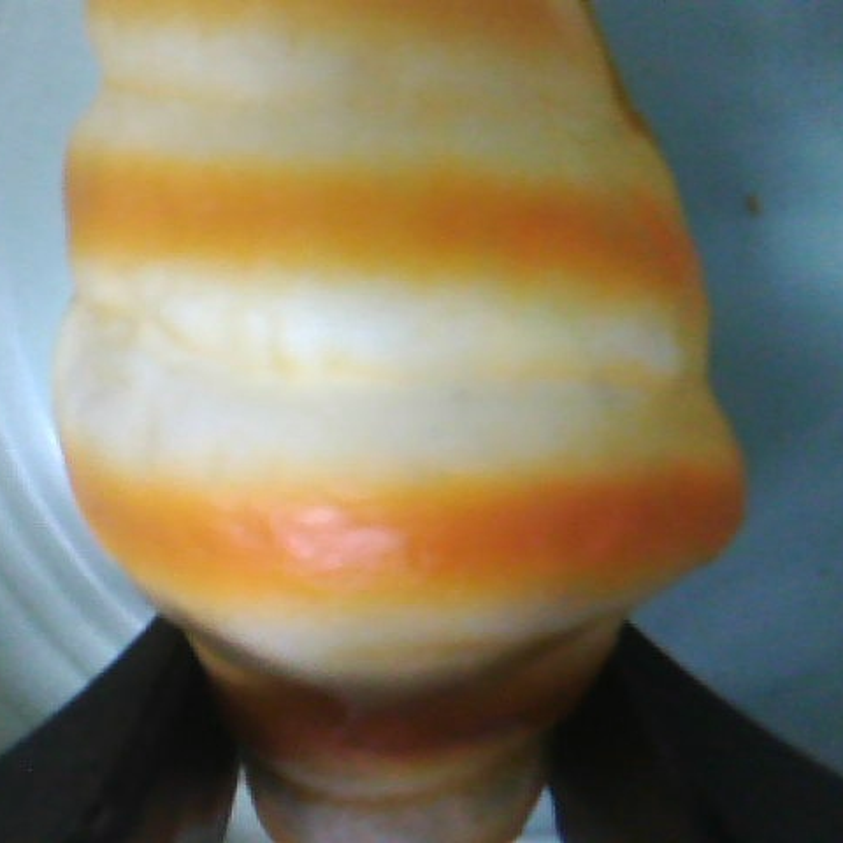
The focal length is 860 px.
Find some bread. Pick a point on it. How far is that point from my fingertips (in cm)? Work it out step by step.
Where the fingertips would meet: pixel (387, 638), depth ~ 11.7 cm
Bread: pixel (396, 431), depth ~ 6.7 cm
Forward = object depth - fingertip depth = 6.7 - 11.7 = -5.0 cm
Right of the fingertips ~ -0.1 cm
Down from the fingertips ~ -3.0 cm
Total distance = sqrt(forward**2 + right**2 + down**2) = sqrt((-5.0)**2 + (-0.1)**2 + (-3.0)**2) = 5.8 cm
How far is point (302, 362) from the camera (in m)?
0.068
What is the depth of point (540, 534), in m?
0.069
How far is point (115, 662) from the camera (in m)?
0.087
